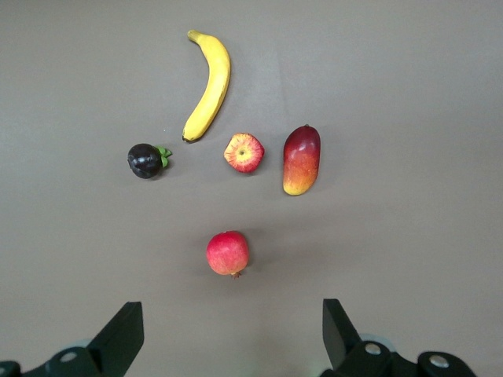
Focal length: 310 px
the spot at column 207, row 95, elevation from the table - 22 mm
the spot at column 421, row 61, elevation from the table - 0 mm
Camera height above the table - 572 mm
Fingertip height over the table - 421 mm
